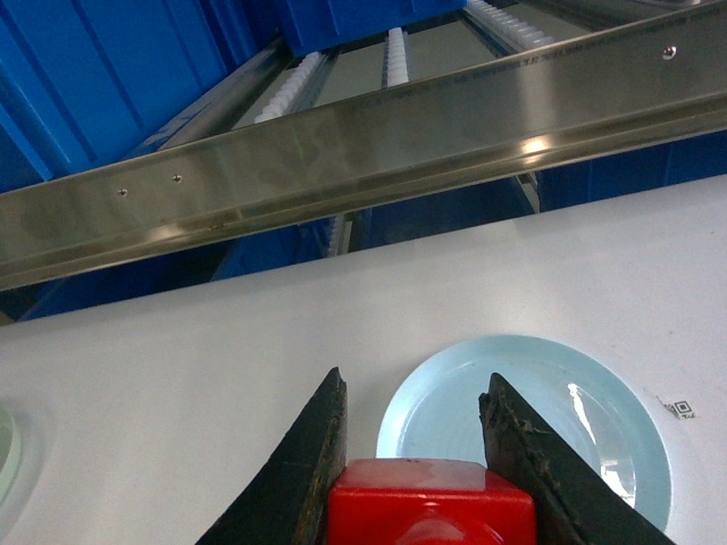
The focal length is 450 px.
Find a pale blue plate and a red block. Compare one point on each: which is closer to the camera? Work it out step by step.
Pale blue plate: pixel (559, 392), depth ≈ 33.6 cm
Red block: pixel (432, 504), depth ≈ 7.1 cm
Comparison: 7.1 < 33.6
Closer: red block
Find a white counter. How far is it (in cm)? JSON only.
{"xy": [172, 376], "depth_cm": 45.4}
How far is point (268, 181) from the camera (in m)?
0.410
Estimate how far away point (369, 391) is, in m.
0.383
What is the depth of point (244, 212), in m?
0.435
